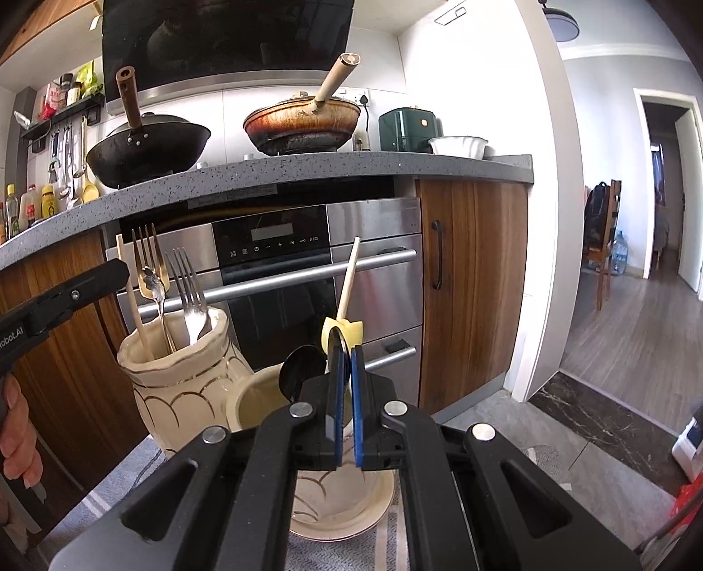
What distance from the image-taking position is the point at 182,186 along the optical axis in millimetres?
330

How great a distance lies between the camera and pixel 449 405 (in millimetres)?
773

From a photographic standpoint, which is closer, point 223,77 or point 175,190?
point 175,190

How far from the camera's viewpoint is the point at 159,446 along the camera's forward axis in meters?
0.126

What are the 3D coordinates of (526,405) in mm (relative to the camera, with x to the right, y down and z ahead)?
(647, 436, 801)

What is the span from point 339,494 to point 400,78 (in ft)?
4.573

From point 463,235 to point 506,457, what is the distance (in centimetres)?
61.7

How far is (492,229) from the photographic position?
2.123ft

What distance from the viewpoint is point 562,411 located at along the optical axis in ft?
2.336

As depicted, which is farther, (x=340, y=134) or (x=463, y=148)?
(x=463, y=148)

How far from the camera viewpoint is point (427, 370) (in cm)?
67.2

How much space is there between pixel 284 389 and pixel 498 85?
0.986m

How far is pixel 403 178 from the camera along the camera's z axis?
56.8cm

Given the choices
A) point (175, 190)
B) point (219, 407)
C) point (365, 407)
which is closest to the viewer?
point (365, 407)

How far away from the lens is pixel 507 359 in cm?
86.1

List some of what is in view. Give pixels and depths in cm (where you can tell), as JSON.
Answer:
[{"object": "grey striped cloth", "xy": [122, 479]}, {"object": "grey counter", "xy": [302, 172], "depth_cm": 40.0}, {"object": "steel oven", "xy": [276, 281], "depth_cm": 41.3}, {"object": "black spoon", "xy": [300, 369], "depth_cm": 16.1}]

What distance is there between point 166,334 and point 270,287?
0.243 m

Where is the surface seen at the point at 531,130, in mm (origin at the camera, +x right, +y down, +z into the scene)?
(531, -453, 591)
